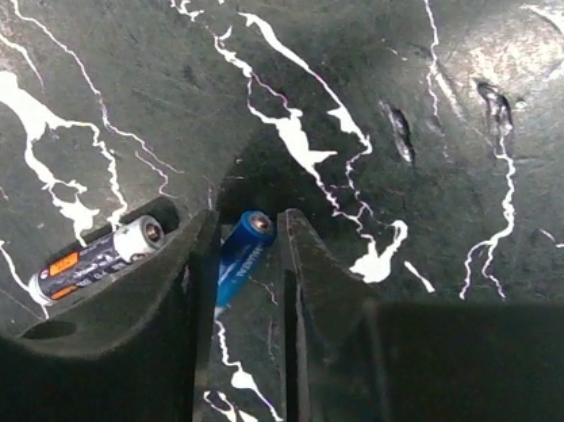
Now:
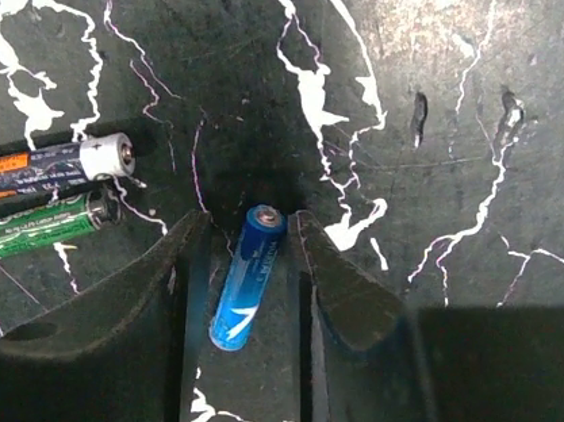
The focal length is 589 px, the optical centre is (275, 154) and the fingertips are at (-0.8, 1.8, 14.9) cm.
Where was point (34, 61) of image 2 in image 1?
[64, 173]
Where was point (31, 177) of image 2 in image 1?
[83, 271]
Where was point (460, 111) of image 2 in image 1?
[440, 115]
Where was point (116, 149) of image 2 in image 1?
[141, 230]
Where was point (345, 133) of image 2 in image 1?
[338, 165]
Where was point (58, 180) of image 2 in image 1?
[104, 268]
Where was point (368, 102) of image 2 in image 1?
[348, 131]
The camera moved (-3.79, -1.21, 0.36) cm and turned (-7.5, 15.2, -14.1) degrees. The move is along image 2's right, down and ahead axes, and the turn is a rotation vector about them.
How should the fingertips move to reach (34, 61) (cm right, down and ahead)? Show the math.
Same point in image 1: (64, 173)
Lens distortion: small
Without the rotation = (64, 173) rotated by (7.5, -15.2, 14.1) degrees = (-126, 11)
Disparity in x = -126 − 34 = -160 px
Pixels from centre = -126 − 275 = -401 px
Depth = (focal length × move right − pixels from centre × move ahead) ÷ disparity = (589 × (-3.79) − (-401) × 0.36) ÷ (-160) = (-2232.31 − (-144.36)) ÷ (-160) = -2087.95 ÷ (-160) = 13.0 cm
Right of the camera = (x − centre x) × depth ÷ focal length = (34 − 275) × 13.0 ÷ 589 = -5.3 cm
Down from the camera = (y − centre y) × depth ÷ focal length = (61 − 154) × 13.0 ÷ 589 = -2.1 cm
From the fingertips = (right, down, depth) − fingertips = (-5.3, -2.1, 13.0) − (-0.8, 1.8, 14.9) = (-4.5, -3.9, -1.9) cm
Would closing now pinch that exact spot? no
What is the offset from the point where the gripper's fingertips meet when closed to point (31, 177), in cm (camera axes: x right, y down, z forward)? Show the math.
Same point in image 1: (83, 271)
Lens distortion: small
Without the rotation = (83, 271) rotated by (7.5, -15.2, 14.1) degrees = (-123, 126)
Disparity in x = -123 − 31 = -154 px
Pixels from centre = -123 − 275 = -398 px
Depth = (focal length × move right − pixels from centre × move ahead) ÷ disparity = (589 × (-3.79) − (-398) × 0.36) ÷ (-154) = (-2232.31 − (-143.28)) ÷ (-154) = -2089.03 ÷ (-154) = 13.6 cm
Right of the camera = (x − centre x) × depth ÷ focal length = (31 − 275) × 13.6 ÷ 589 = -5.6 cm
Down from the camera = (y − centre y) × depth ÷ focal length = (177 − 154) × 13.6 ÷ 589 = 0.5 cm
From the fingertips = (right, down, depth) − fingertips = (-5.6, 0.5, 13.6) − (-0.8, 1.8, 14.9) = (-4.8, -1.3, -1.3) cm
Would closing now pinch that exact spot? maybe
